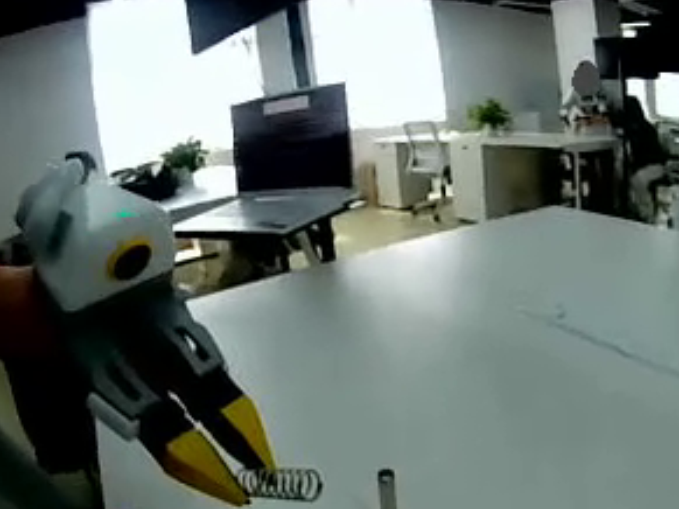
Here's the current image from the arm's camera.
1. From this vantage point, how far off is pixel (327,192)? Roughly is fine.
It's 42 in away.
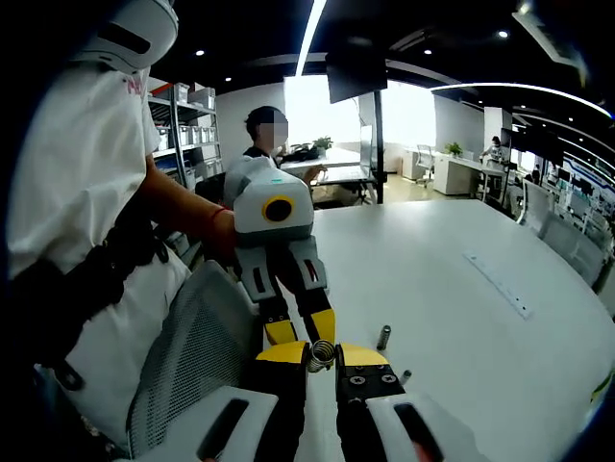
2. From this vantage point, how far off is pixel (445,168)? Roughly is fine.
It's 118 in away.
